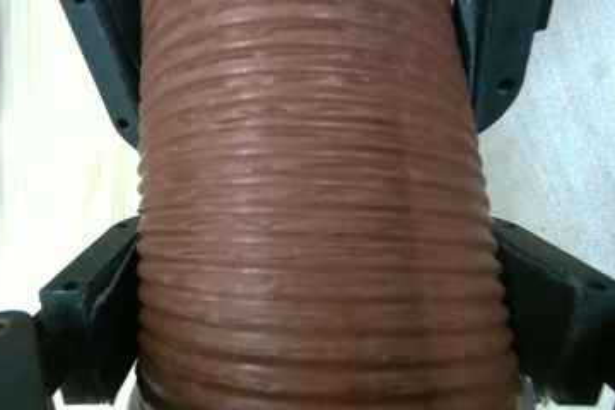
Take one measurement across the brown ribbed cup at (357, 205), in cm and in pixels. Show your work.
Actual span ≈ 6.4 cm
Edges: (140, 205), (487, 205)
Span in the image = 487 − 140 = 347 px
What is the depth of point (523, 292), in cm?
6.4
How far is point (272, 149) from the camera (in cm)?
5.5
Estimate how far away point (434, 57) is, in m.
0.06
